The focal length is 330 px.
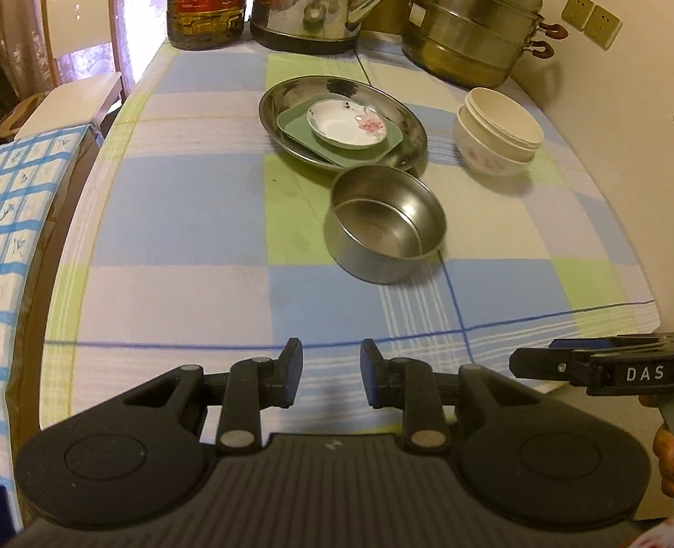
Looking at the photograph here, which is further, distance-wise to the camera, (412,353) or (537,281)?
(537,281)

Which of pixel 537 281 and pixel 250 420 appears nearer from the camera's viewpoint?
pixel 250 420

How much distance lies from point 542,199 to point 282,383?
0.491 meters

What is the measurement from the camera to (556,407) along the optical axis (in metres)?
0.063

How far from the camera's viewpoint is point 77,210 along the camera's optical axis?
10.48 inches

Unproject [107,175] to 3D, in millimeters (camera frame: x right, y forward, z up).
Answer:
(-266, 296, 113)

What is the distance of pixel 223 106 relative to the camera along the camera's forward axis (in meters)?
0.388

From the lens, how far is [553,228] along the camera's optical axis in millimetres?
396

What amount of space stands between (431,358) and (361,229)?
0.144 meters

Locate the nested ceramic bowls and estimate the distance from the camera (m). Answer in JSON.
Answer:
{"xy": [499, 132], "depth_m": 0.324}

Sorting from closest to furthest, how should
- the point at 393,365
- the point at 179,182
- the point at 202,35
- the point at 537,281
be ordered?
the point at 393,365
the point at 179,182
the point at 537,281
the point at 202,35

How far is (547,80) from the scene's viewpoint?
57.4 cm

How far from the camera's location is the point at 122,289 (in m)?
0.243

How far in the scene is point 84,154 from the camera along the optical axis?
0.723 meters

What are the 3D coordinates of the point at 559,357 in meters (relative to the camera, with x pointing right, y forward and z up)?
(0.134, 0.158, -0.051)

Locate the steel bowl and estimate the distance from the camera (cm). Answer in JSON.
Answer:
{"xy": [385, 223], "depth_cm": 33.5}

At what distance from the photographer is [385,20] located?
612mm

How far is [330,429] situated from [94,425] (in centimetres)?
20.1

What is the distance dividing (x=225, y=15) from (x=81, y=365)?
1.908 ft
